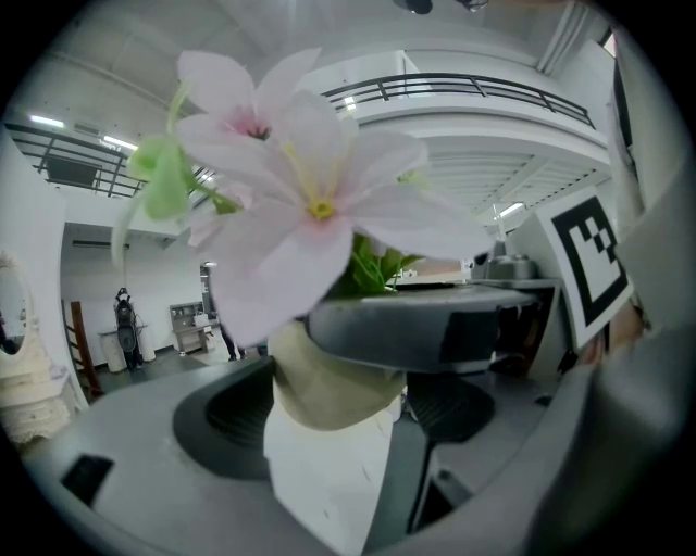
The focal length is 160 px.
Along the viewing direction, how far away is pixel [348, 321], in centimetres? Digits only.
5.3
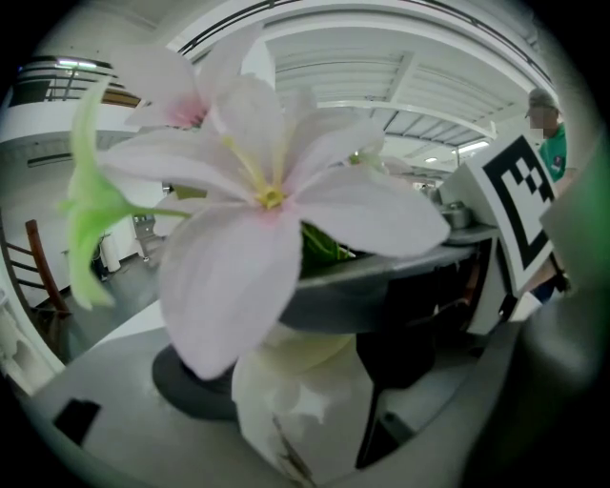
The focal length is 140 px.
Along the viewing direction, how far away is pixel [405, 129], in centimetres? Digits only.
99.5
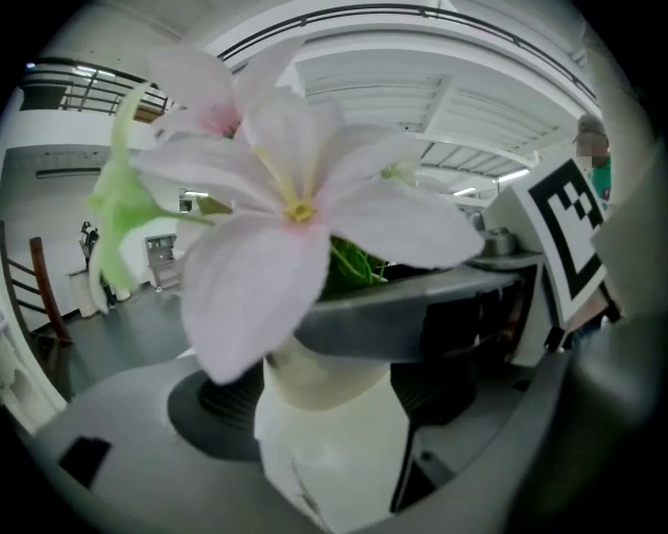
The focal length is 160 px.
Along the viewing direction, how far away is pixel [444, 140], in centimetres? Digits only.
74.6
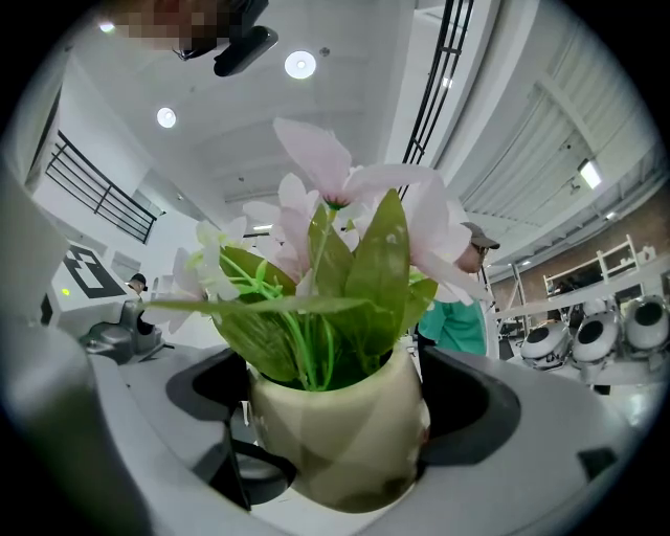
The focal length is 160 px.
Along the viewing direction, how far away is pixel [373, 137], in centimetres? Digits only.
306.7
